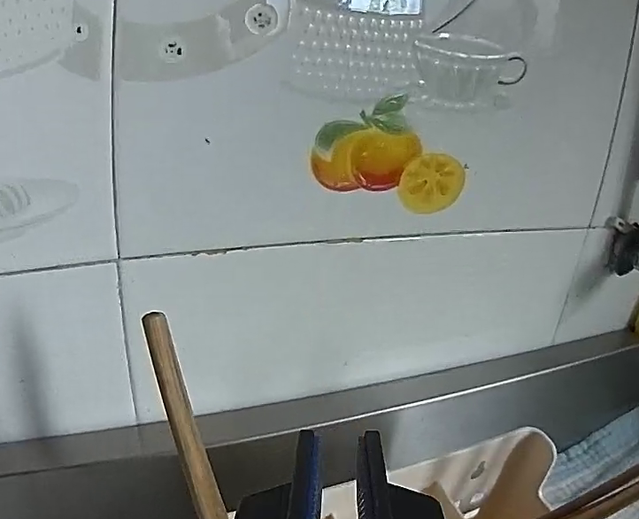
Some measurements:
Operator: Is the distance from the camera to pixel (218, 327) smaller than the distance from the camera to pixel (401, 433)? (Y/N)
Robot: Y.
Operator: Depth to pixel (503, 486), please. Use m.
Robot: 0.296 m.
Operator: Distance from camera to pixel (503, 70): does it exceed 0.1 m? (Y/N)
Robot: Y.
Operator: Based on this photo, what's the distance between pixel (503, 486) and pixel (249, 201)? Use m.
Robot: 0.223 m.
